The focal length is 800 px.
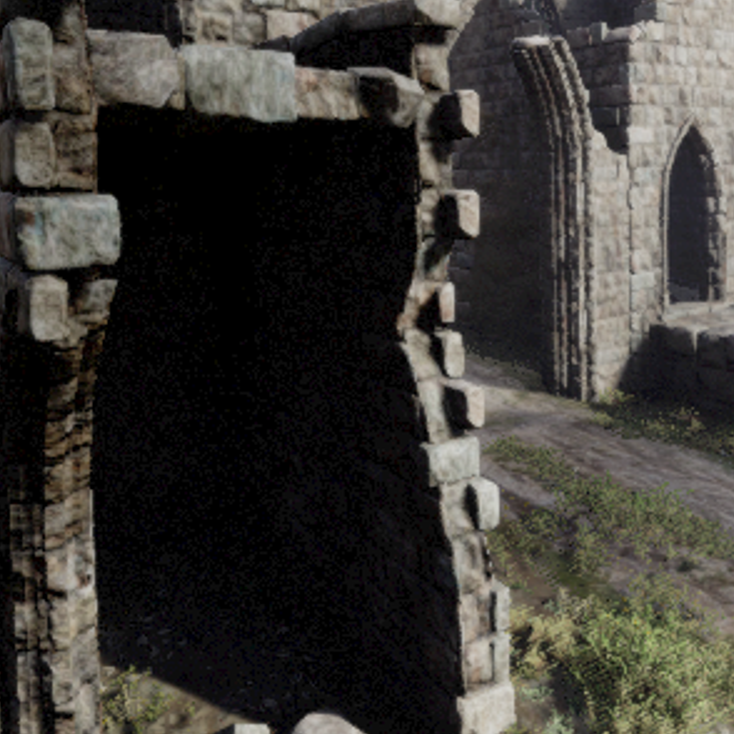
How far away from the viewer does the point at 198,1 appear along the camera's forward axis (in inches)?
390

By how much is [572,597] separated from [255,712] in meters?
3.79

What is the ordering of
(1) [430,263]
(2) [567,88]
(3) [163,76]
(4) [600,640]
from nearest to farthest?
(3) [163,76] → (1) [430,263] → (4) [600,640] → (2) [567,88]

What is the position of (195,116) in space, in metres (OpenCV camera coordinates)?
(-1.07, -1.59, 4.81)

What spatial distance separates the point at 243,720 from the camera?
8310mm

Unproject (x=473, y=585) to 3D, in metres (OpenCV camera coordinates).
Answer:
(0.89, 1.71, 7.12)

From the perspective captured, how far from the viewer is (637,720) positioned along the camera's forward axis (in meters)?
8.22

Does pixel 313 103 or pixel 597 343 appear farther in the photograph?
pixel 597 343

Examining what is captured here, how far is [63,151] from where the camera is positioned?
165 inches

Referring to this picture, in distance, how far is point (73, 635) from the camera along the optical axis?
5.79 metres

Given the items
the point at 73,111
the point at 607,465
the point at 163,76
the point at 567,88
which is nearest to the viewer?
the point at 73,111

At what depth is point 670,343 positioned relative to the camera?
15.9 meters

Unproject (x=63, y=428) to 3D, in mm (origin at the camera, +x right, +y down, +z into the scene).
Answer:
(-1867, 316, 5147)

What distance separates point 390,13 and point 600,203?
384 inches

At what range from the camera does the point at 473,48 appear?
728 inches

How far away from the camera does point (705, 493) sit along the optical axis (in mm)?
12175

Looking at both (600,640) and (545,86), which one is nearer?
(600,640)

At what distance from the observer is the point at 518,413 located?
14.9 m

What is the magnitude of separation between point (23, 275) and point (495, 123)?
15837 mm

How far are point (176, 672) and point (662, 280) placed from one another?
11939 millimetres

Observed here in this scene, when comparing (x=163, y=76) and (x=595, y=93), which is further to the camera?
(x=595, y=93)

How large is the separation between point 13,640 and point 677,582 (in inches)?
293

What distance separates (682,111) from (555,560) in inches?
402
